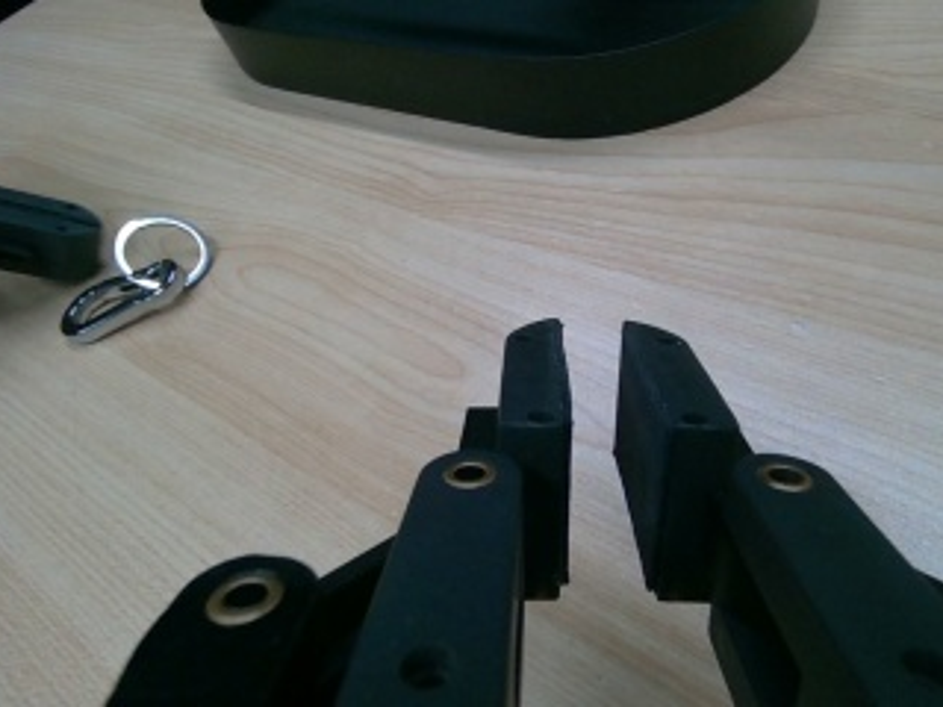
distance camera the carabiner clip around 9.0 inches
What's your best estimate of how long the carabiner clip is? around 1.8 inches
